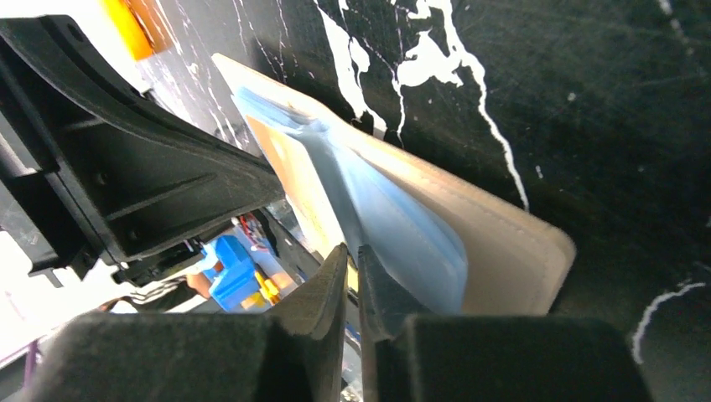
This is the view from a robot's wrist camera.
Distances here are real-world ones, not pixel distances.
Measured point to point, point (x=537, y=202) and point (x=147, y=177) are 15.7 centimetres apart.
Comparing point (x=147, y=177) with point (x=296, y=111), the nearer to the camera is point (x=296, y=111).
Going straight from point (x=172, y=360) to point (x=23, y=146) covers 14.3 centimetres.
